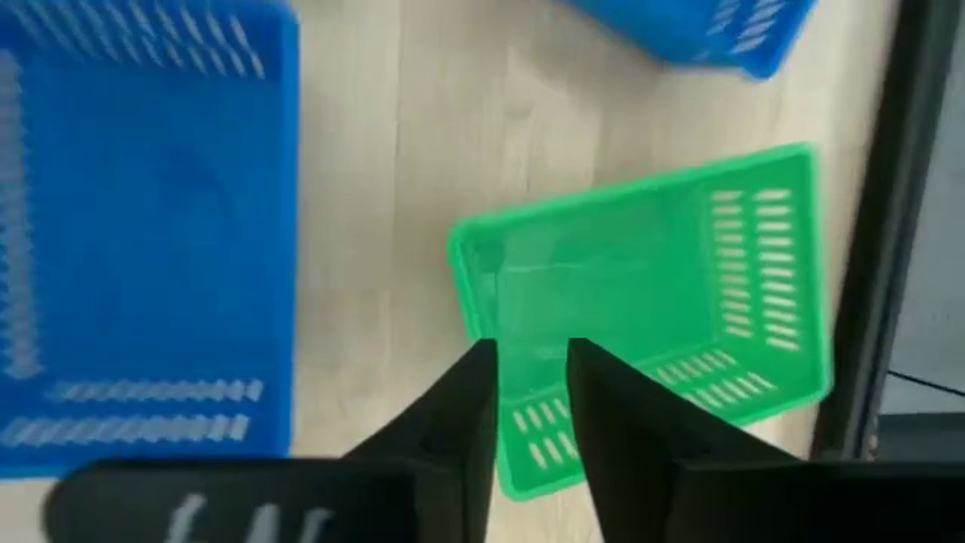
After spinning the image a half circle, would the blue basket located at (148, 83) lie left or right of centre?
Right
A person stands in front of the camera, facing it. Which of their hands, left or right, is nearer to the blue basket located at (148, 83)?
Right
